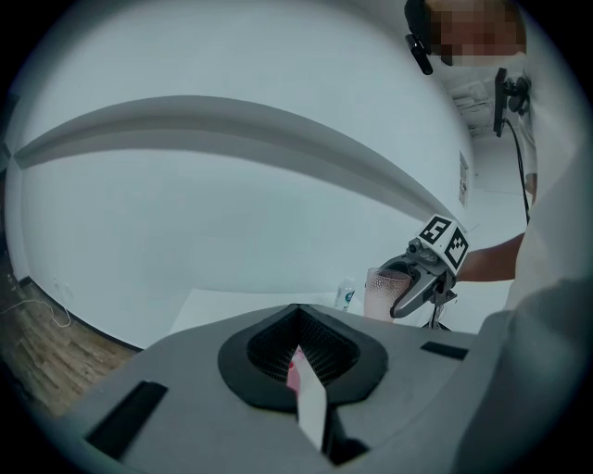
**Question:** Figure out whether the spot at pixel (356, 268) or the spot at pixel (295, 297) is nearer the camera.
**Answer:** the spot at pixel (295, 297)

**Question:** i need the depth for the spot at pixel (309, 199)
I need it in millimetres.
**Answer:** 623 millimetres

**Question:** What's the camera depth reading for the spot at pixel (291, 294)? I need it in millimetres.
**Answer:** 646 millimetres

